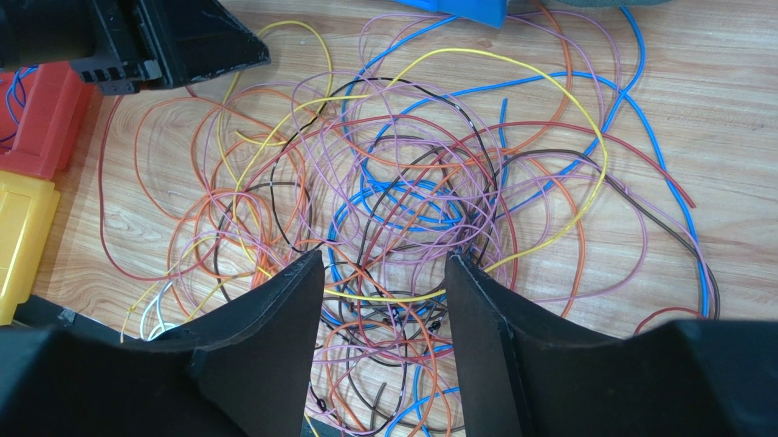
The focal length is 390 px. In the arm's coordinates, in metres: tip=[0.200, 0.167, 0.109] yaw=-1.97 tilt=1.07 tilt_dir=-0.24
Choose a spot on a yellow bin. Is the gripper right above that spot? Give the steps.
Yellow bin: pixel (28, 195)
Going straight down, the gripper lands at: (430, 269)
Offset right in the image ≈ -0.312 m
Offset up in the image ≈ 0.061 m
Image right, in the arm's axes = (cos(yaw), sin(yaw)) = (cos(-1.97), sin(-1.97)) = (-0.389, -0.921)
Image up, in the arm's axes = (-sin(yaw), cos(yaw)) = (0.921, -0.389)
Move = offset right · image right + offset up · image up = -0.312 · (-0.389, -0.921) + 0.061 · (0.921, -0.389) = (0.178, 0.264) m
Goal = tip + move = (0.200, 0.167) + (0.178, 0.264) = (0.378, 0.431) m
Length of the move = √(0.178² + 0.264²) = 0.318 m
Lined up (within 0.02 m)? 0.318 ≥ 0.02, so no
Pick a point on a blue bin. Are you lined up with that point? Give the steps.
Blue bin: pixel (493, 19)
Going straight down, the gripper lands at: (430, 269)
Offset right in the image ≈ 0.046 m
Offset up in the image ≈ 0.136 m
Image right, in the arm's axes = (cos(yaw), sin(yaw)) = (cos(-1.97), sin(-1.97)) = (-0.389, -0.921)
Image up, in the arm's axes = (-sin(yaw), cos(yaw)) = (0.921, -0.389)
Move = offset right · image right + offset up · image up = 0.046 · (-0.389, -0.921) + 0.136 · (0.921, -0.389) = (0.107, -0.095) m
Goal = tip + move = (0.200, 0.167) + (0.107, -0.095) = (0.307, 0.072) m
Length of the move = √(0.107² + (-0.095)²) = 0.143 m
Lined up (within 0.02 m)? 0.143 ≥ 0.02, so no
